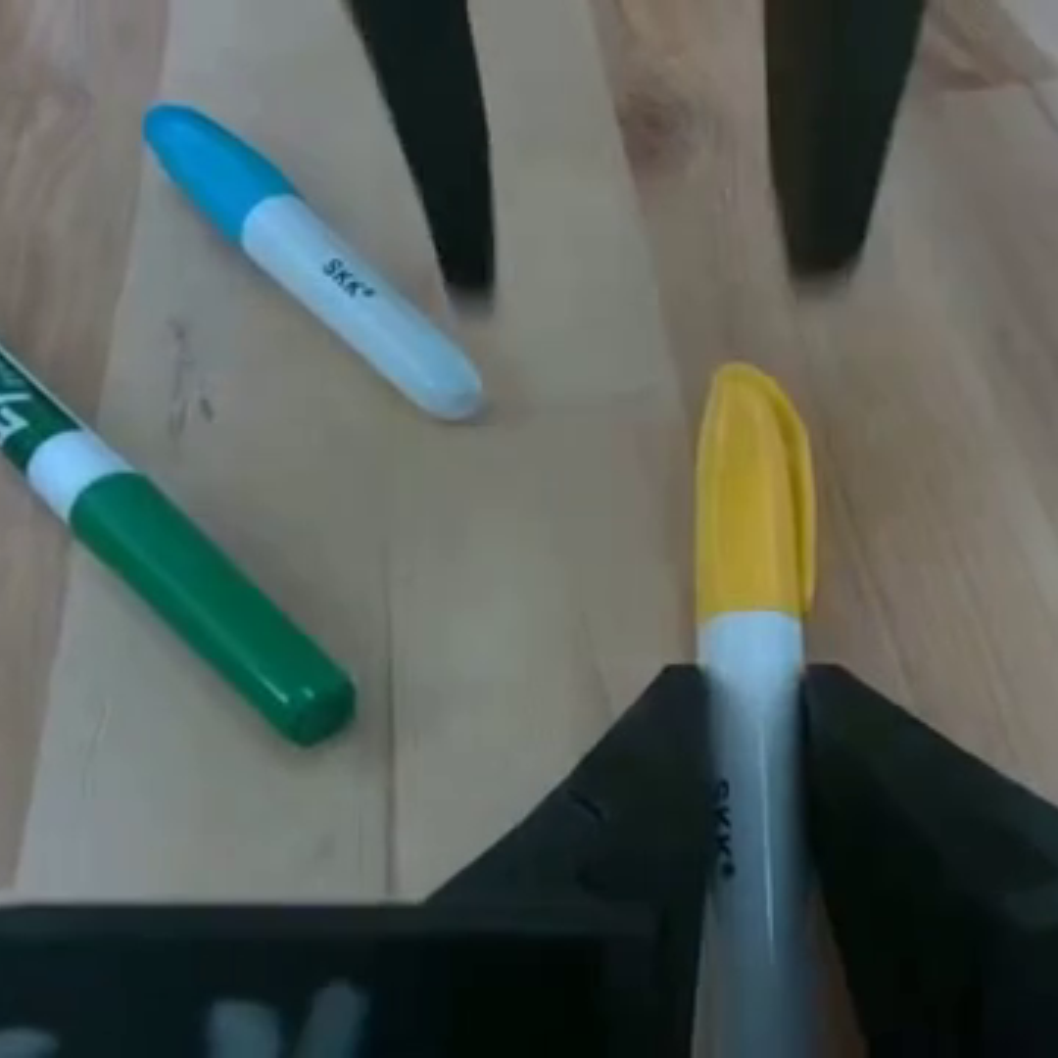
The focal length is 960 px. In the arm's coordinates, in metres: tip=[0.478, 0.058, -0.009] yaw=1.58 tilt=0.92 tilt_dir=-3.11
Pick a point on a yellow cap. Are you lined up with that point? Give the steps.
Yellow cap: pixel (753, 483)
Going straight down, the gripper lands at: (755, 698)
Gap right in the picture ≈ 0.000 m
Gap up in the picture ≈ 0.025 m
Picture right, in the arm's axes = (cos(yaw), sin(yaw)) = (cos(1.58), sin(1.58)) = (-0.009, 1.000)
Picture up, in the arm's axes = (-sin(yaw), cos(yaw)) = (-1.000, -0.009)
Move = gap right × picture right + gap up × picture up = 0.000 × (-0.009, 1.000) + 0.025 × (-1.000, -0.009) = (-0.025, 0.000) m
Goal = tip + move = (0.478, 0.058) + (-0.025, 0.000) = (0.453, 0.058) m
Distance to move = √((-0.025)² + 0.000²) = 0.025 m
Lined up (within 0.02 m)? 0.025 ≥ 0.02, so no
